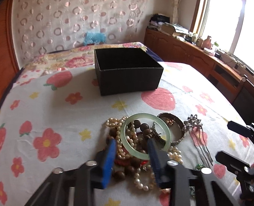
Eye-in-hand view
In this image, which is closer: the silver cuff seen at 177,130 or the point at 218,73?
the silver cuff seen at 177,130

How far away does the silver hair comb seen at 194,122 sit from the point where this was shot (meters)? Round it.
0.18 m

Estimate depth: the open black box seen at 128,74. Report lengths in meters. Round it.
0.20 m

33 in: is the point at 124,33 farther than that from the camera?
yes

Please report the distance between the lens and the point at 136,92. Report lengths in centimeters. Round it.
24 cm

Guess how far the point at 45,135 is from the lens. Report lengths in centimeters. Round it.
14 cm

